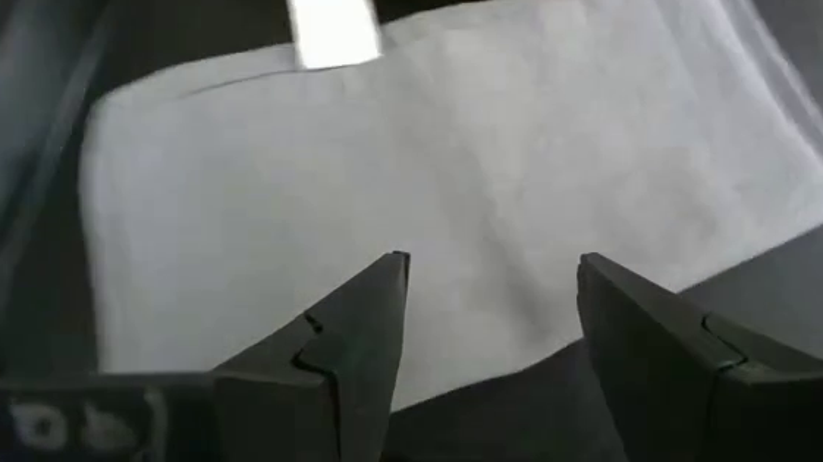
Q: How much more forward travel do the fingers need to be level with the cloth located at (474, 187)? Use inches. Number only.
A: 2.6
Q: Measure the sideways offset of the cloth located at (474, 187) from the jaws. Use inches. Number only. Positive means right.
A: -0.2
